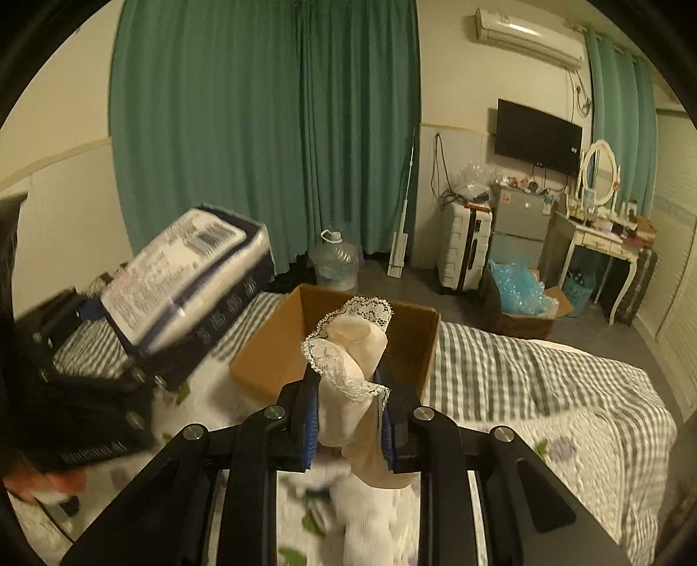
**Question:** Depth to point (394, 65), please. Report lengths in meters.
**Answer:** 1.370 meters

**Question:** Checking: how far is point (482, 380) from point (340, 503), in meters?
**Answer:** 0.279 meters

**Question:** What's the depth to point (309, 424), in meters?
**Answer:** 0.074 meters

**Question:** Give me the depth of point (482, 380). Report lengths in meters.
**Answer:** 0.364 meters

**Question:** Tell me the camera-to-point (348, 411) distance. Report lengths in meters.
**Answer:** 0.093 meters

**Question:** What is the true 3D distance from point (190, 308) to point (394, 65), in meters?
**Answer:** 2.075 meters

